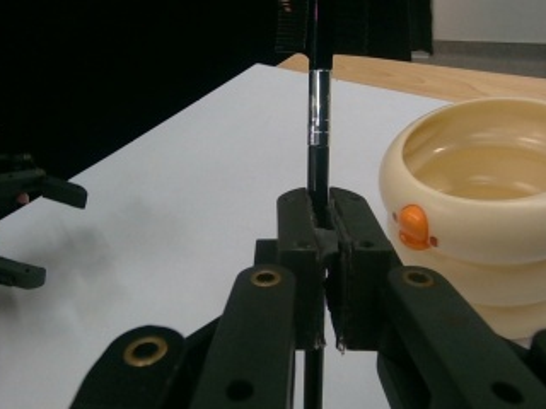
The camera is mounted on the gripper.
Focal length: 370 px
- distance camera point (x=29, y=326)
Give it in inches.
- 13.2 inches
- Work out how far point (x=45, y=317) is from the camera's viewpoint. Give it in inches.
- 13.3 inches
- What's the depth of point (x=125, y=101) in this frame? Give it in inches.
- 42.7 inches
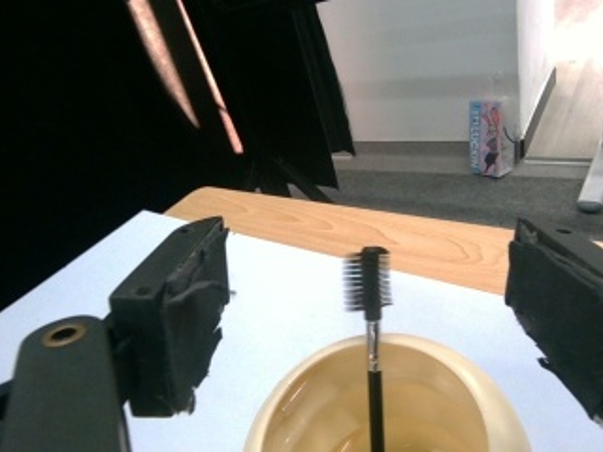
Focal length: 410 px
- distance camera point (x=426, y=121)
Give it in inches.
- 64.6 inches
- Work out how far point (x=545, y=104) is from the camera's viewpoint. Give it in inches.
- 68.2 inches
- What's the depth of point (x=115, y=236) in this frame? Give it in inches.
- 21.4 inches
